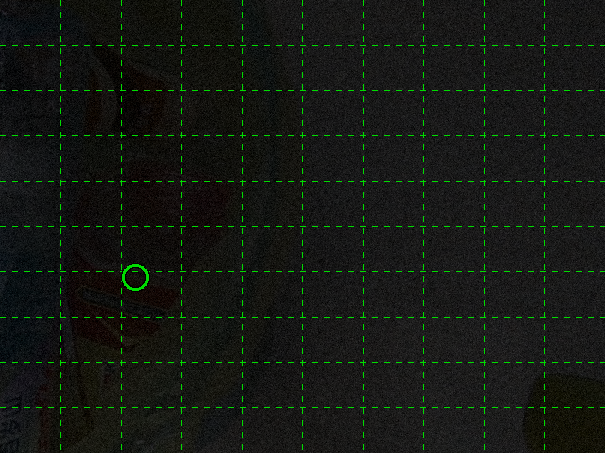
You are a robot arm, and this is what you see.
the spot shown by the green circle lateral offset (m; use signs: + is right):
-0.039
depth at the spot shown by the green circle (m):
0.191
